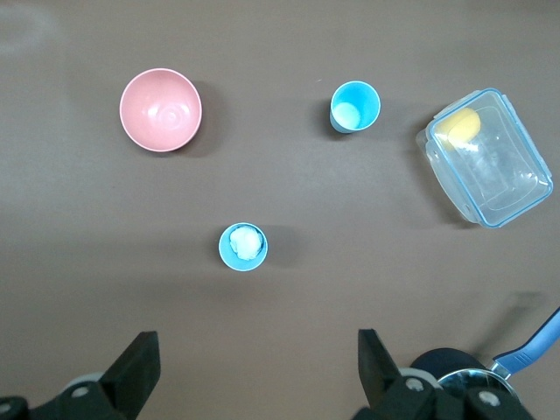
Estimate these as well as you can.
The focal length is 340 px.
Distance of the spot at pixel (463, 198) from the lens? Roughly is fine. Spell it out.

Twenty-one inches

how far away is the spot at pixel (519, 176) from the camera in this shot
Roughly is fine. Spell it out.

Twenty-two inches

How far does the spot at pixel (458, 168) lie from the point of view of this shot? Roughly is fine. Spell it out.

Twenty-one inches

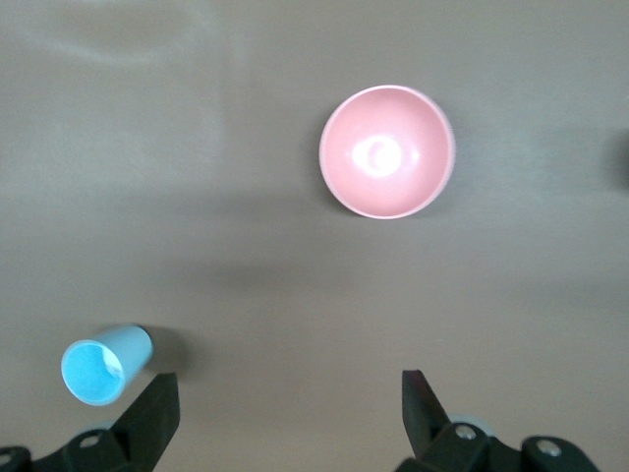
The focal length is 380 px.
Distance of the spot at pixel (381, 362) from the lens? Roughly is fine. Spell it out.

Nineteen inches

how far away is the spot at pixel (412, 174) from the camera in this shot
Roughly is fine. Spell it out.

Seventeen inches

How far does the spot at pixel (601, 169) lie from the point of view of this shot? Roughly is fine. Spell it out.

Sixteen inches

